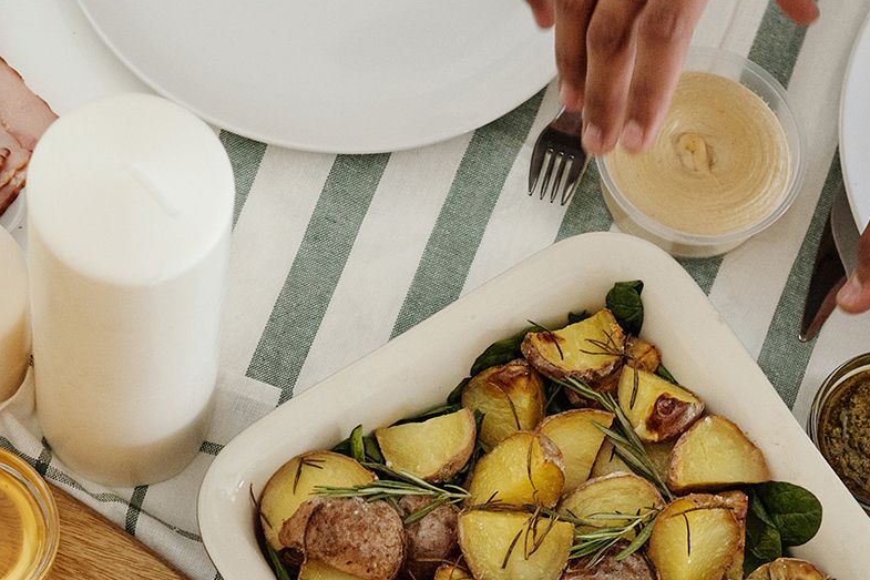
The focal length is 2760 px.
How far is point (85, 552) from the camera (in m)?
1.19
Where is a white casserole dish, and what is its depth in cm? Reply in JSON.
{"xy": [438, 379], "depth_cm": 115.8}
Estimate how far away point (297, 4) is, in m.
1.26
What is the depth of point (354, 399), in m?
1.14
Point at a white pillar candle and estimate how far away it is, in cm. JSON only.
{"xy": [125, 286], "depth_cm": 103.9}
